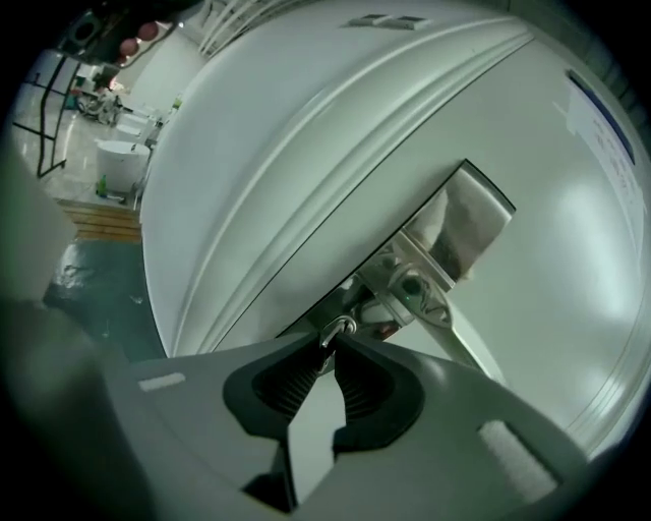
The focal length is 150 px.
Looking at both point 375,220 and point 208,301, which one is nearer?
point 375,220

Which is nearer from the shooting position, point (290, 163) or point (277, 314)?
point (290, 163)

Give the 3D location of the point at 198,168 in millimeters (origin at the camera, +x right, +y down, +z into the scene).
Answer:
(-256, -179, 227)

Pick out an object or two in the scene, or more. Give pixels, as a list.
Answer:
- key [339,328]

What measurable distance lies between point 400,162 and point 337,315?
0.160 metres

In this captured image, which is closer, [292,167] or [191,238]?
[292,167]

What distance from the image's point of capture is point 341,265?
146 mm

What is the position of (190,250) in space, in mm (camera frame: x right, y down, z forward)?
(-264, -15, 240)

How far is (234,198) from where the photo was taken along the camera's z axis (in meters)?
0.193

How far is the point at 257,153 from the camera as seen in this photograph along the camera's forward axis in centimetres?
18.7

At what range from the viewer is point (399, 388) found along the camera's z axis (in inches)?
1.75

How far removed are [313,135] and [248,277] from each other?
184 millimetres

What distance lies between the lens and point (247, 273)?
186 millimetres

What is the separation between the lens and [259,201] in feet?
0.542

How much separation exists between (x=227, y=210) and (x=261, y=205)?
0.080 m

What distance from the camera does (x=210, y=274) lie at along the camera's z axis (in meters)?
0.211

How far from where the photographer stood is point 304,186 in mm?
149

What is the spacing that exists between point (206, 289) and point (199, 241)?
8.6 centimetres
